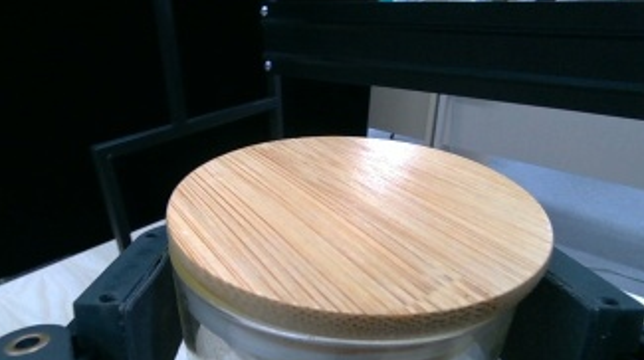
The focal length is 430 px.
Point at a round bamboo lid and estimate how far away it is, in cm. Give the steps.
Location: (347, 236)
Endpoints: (169, 237), (551, 237)
Apparent size = 551 - 169 = 382 px
Real size: about 5.7 cm
Distance from the camera = focal length * real size / apparent size = 430 * 5.7 / 382 = 6.4 cm
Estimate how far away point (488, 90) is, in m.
0.31
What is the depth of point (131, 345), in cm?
6.7
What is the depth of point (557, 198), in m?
2.04
